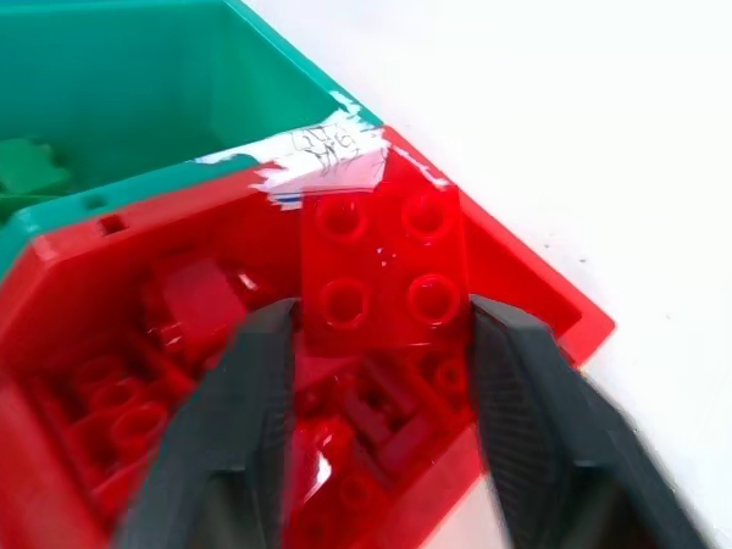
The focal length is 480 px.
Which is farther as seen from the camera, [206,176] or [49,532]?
[206,176]

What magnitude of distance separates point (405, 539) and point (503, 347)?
0.066 m

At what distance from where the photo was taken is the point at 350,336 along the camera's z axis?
0.297ft

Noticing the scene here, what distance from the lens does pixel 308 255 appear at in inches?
3.64

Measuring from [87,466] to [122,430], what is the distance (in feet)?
0.038

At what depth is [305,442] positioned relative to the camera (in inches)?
5.58

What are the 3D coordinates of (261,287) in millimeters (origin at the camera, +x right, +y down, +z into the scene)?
(-37, 4, 170)

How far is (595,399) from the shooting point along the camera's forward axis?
0.064 meters

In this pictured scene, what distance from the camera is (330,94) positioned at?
21.3 cm

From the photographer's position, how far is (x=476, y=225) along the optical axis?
0.194m

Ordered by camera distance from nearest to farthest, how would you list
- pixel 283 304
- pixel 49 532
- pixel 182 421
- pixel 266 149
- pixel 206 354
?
pixel 182 421 → pixel 283 304 → pixel 49 532 → pixel 206 354 → pixel 266 149

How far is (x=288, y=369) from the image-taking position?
2.99 inches

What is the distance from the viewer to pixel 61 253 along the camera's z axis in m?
0.121

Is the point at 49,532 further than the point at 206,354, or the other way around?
the point at 206,354

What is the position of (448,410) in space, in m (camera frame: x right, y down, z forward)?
(0.027, 0.045, 0.162)

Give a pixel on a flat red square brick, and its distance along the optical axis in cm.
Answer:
(384, 269), 9.3 cm

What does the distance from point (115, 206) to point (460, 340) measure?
106 millimetres
